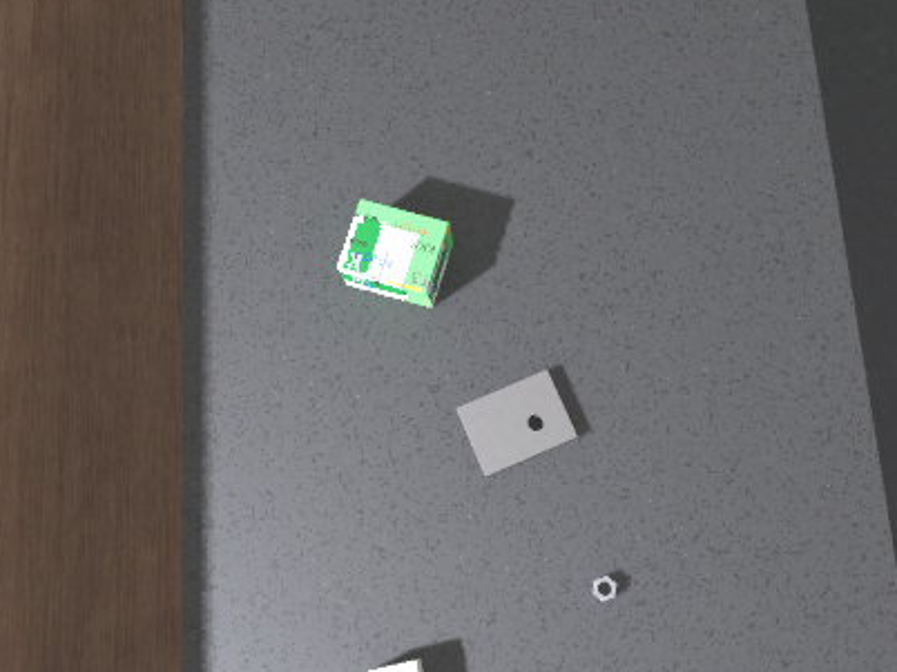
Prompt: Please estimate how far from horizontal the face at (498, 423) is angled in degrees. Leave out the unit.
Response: 0

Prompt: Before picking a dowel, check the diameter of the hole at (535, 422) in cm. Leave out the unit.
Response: 1.5

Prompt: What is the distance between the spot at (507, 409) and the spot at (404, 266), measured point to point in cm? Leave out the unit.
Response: 15.9

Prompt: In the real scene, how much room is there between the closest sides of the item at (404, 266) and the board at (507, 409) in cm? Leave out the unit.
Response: 10.0

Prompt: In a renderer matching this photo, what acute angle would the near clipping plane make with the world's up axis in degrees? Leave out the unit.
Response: 73

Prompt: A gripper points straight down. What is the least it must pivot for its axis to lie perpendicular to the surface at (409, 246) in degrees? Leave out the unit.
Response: 0

